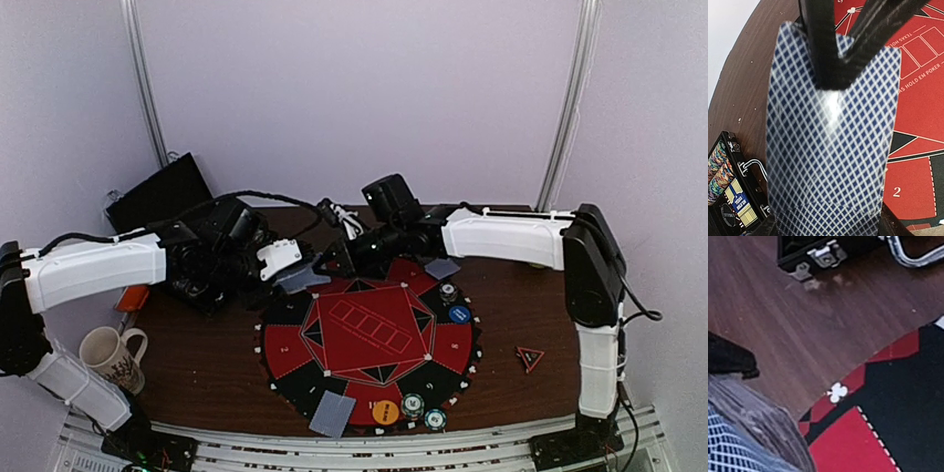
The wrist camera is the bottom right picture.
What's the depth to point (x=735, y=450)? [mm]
approximately 129 millimeters
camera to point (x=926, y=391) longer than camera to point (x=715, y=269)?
nope
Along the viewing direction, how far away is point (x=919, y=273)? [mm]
approximately 309 millimeters
